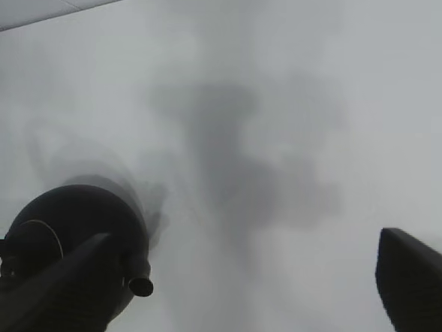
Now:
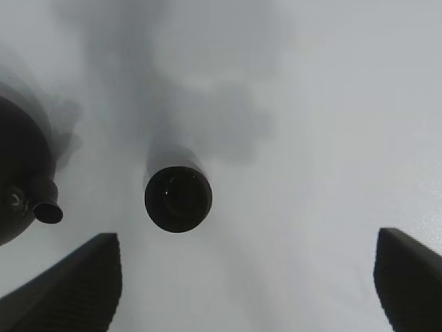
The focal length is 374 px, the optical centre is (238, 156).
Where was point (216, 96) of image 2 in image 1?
[284, 161]
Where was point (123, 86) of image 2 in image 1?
[201, 165]
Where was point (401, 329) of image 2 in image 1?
on the gripper
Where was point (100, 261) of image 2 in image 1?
on the gripper
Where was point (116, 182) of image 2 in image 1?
[201, 254]
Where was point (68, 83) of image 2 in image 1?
[156, 169]
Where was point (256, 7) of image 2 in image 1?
[311, 76]
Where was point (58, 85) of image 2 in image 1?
[148, 172]
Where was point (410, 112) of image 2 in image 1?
out of view
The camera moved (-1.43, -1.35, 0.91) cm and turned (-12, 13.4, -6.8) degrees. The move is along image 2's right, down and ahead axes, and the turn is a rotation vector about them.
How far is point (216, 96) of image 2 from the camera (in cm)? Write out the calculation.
Same point in image 1: (284, 161)
Lens distortion: small
With the camera's turn undone = (284, 161) rotated by (12, -13.4, 6.8) degrees = (200, 82)
Parallax in x = 200 - 216 = -16 px
Pixels from centre = 200 - 238 = -38 px
Depth = (focal length * move right - pixels from centre * move ahead) / parallax = (374 * (-1.43) - (-38) * 0.91) / (-16) = (-534.82 - (-34.58)) / (-16) = -500.24 / (-16) = 31.3 cm
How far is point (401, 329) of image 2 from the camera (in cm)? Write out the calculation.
Same point in image 1: it moves with the camera, so can't triangulate
Depth ~ 10.2 cm
